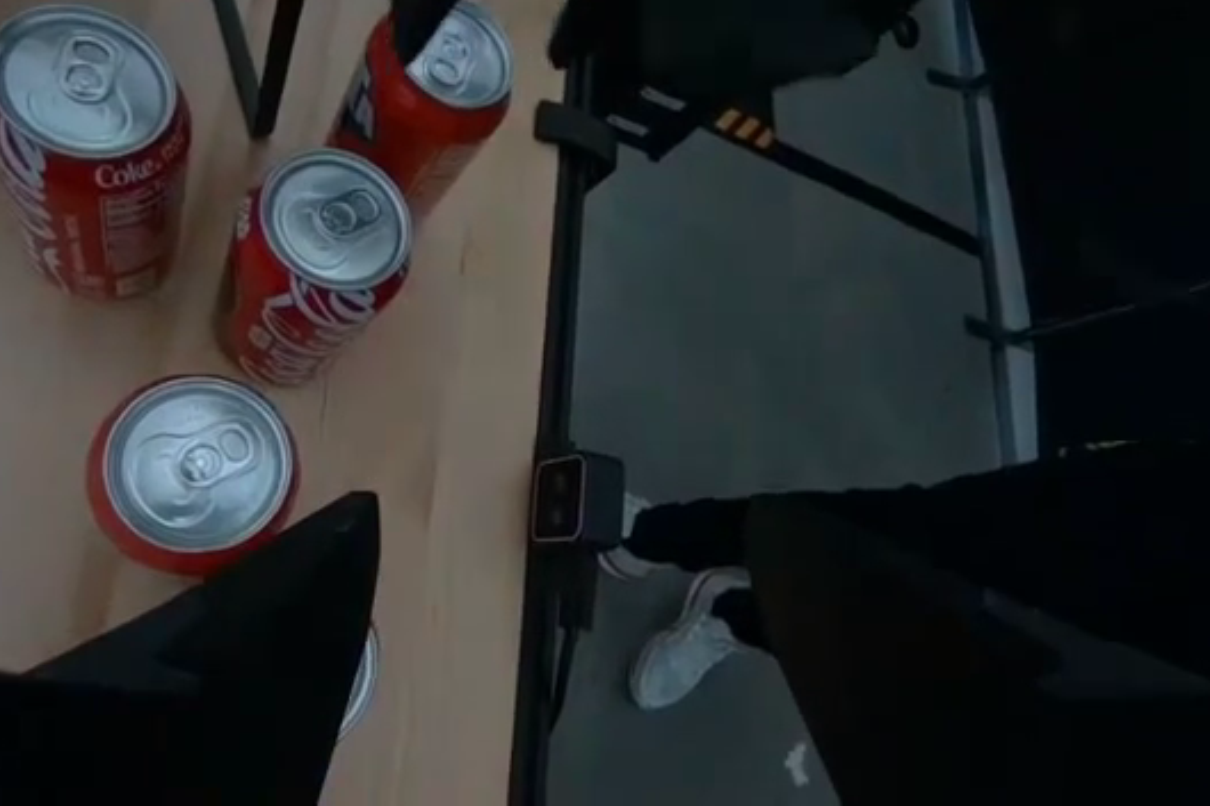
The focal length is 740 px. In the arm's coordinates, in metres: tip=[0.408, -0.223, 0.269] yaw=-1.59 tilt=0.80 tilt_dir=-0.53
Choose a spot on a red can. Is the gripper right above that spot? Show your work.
Red can: pixel (192, 469)
Spot straight below the gripper: (259, 615)
Offset right in the picture: about -0.044 m
Offset up in the picture: about 0.036 m
Picture right, in the arm's axes = (cos(yaw), sin(yaw)) = (cos(-1.59), sin(-1.59)) = (-0.019, -1.000)
Picture up, in the arm's axes = (-sin(yaw), cos(yaw)) = (1.000, -0.019)
Move = offset right * picture right + offset up * picture up = -0.044 * (-0.019, -1.000) + 0.036 * (1.000, -0.019) = (0.037, 0.043) m
Target = tip + move = (0.408, -0.223) + (0.037, 0.043) = (0.445, -0.180) m
Length of the move = sqrt(0.037^2 + 0.043^2) = 0.057 m
Lined up (within 0.02 m)? 0.057 >= 0.02, so no
